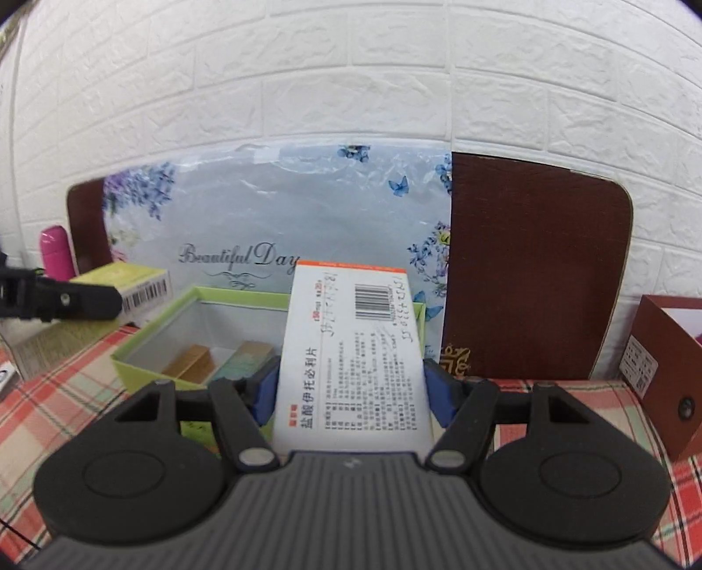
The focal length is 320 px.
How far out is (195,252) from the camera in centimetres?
37.5

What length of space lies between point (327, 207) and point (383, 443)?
254 millimetres

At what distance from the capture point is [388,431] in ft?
0.366

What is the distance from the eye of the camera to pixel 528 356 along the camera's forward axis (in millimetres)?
331

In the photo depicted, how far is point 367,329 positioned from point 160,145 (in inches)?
15.66

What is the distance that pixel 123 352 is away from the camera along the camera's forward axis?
25.5cm

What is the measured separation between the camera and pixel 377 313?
0.512 ft

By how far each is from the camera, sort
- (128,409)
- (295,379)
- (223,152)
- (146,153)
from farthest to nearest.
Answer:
1. (146,153)
2. (223,152)
3. (295,379)
4. (128,409)

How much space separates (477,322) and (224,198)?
0.310 metres

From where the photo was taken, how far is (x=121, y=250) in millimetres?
403

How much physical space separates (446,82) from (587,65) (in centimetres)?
16.9

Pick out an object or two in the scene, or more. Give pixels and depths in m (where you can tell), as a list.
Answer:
- brown box (667, 364)
- plaid-clothed bench (584, 395)
- white box (351, 351): 0.138 m

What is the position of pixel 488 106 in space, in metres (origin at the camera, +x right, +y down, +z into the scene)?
(0.135, -0.175, 0.269)

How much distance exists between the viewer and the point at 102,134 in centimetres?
37.0

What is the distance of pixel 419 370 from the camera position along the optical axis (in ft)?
0.438

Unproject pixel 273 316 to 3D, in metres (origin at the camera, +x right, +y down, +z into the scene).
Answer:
(-0.088, 0.037, 0.364)

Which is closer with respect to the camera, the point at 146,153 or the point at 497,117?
the point at 497,117

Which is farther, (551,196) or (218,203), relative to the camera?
(218,203)
